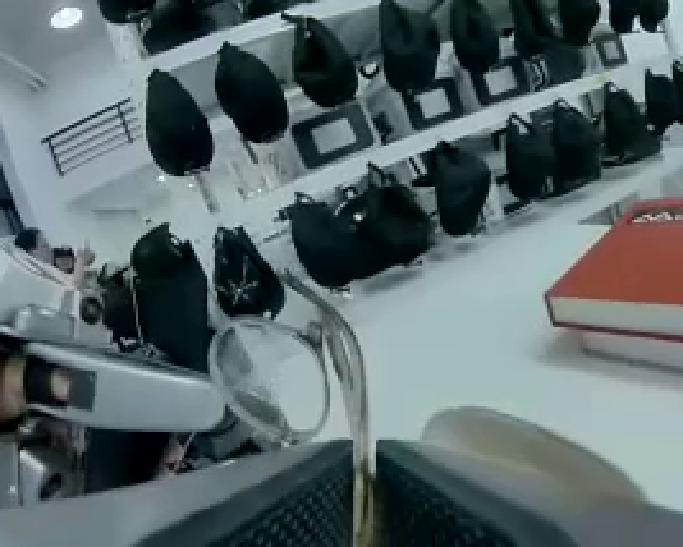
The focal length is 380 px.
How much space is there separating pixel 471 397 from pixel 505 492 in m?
0.309

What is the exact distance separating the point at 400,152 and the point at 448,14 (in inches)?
19.03

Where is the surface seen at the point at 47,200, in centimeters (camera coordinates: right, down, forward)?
(-444.5, -101.4, 504.5)

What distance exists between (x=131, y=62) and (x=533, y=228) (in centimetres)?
118.6

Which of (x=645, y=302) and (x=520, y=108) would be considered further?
(x=520, y=108)

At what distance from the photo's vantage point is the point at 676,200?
359 mm

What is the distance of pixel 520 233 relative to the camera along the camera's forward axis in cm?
108.7

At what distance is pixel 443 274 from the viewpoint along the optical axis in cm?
101.4

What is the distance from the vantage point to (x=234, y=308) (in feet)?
2.906

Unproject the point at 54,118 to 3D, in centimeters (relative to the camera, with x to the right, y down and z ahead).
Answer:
(-428.9, -219.4, 479.1)

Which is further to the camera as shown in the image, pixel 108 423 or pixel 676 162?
pixel 676 162

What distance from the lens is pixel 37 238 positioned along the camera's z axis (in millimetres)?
1803

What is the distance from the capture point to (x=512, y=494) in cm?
6.8

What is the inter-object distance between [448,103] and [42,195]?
6.212 meters

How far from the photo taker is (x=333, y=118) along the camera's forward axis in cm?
106.8

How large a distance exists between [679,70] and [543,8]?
727mm

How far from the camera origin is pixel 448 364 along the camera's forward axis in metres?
0.427

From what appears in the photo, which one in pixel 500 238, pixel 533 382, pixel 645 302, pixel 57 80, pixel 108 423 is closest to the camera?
pixel 108 423

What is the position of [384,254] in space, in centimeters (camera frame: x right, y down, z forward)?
(11.0, -4.8, 97.3)

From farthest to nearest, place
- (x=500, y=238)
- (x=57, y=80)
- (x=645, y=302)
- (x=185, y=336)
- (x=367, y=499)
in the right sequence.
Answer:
(x=57, y=80) > (x=185, y=336) > (x=500, y=238) > (x=645, y=302) > (x=367, y=499)

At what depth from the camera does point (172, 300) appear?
1494mm

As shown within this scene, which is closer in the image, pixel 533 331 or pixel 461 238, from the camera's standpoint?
pixel 533 331

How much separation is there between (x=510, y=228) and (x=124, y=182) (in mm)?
6160
